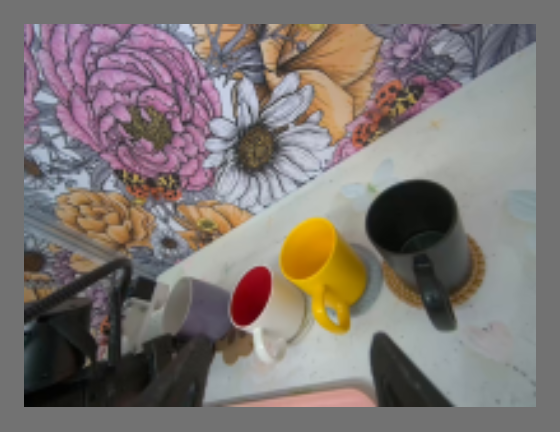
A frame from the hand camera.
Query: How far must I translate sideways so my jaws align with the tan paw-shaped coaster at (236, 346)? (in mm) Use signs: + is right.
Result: -90
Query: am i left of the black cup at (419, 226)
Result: Yes
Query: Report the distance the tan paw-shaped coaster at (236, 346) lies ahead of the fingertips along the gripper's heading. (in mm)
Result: 197
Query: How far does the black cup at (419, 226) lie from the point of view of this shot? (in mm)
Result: 276
